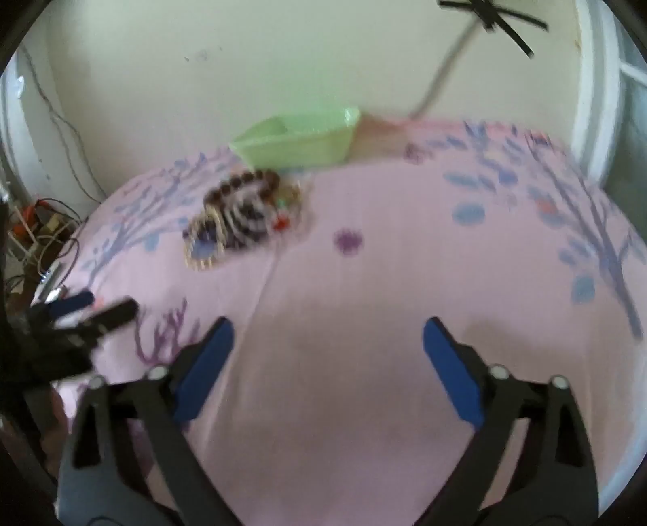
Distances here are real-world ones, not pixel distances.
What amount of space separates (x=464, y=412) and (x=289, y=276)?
0.147m

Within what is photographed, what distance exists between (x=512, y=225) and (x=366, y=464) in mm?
233

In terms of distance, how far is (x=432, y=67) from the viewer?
0.296 m

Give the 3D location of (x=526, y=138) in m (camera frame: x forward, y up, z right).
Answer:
(0.330, 0.231, 0.390)

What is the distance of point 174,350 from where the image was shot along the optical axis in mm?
148

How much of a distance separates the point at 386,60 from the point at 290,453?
0.483 meters

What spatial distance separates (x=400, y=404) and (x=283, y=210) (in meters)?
0.199

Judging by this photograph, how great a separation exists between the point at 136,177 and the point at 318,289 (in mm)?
556

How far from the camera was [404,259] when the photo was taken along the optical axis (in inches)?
7.15

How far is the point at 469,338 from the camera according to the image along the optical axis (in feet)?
0.431

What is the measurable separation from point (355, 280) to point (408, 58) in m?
0.375

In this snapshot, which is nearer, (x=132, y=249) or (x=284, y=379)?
(x=284, y=379)

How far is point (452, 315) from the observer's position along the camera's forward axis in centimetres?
14.5

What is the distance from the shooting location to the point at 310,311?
161 millimetres

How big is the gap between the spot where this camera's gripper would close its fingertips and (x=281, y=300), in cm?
5.3

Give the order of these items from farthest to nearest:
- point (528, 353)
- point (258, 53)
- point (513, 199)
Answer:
point (258, 53)
point (513, 199)
point (528, 353)

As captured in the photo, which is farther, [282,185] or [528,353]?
[282,185]

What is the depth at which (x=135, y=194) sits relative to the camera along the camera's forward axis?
362 mm

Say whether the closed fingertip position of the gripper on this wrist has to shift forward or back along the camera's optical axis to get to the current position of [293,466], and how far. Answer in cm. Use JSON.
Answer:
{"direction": "back", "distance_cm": 3.4}

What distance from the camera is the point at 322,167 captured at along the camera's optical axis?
0.979ft

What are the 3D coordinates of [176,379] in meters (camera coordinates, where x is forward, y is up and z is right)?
(0.067, -0.043, -0.052)

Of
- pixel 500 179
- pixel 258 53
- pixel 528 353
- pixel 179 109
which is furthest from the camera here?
pixel 179 109

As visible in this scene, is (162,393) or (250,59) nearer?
(162,393)

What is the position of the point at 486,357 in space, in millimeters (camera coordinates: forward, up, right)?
(120, -62, 97)

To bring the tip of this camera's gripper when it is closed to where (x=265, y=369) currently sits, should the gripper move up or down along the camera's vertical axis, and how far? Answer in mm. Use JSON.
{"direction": "down", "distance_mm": 32}

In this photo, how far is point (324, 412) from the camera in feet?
0.381

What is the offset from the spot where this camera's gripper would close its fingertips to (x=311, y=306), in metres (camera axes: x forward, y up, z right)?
(0.035, 0.003, -0.012)
